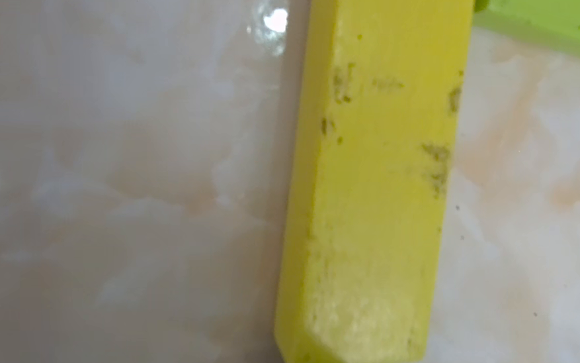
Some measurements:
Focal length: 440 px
**Hey, which is nearer the camera, the surface at (342, 146) or the surface at (514, 349)?**
The surface at (342, 146)

**What distance separates the long yellow-green block near (381, 108) from the camera? Answer in cm.**
7.5cm

**what depth is the surface at (290, 187) at
Answer in cm.**
9.1cm

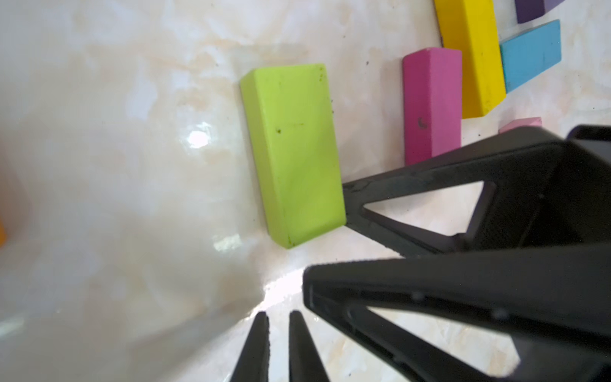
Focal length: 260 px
**Hey, which is nearer the camera, the surface at (416, 28) or the surface at (252, 110)?**
The surface at (252, 110)

**What distance separates the long yellow block near (466, 31) from the camera? Answer in cm.**
14.5cm

**what depth is the lime green block near (294, 149) at
Answer in cm.**
9.0cm

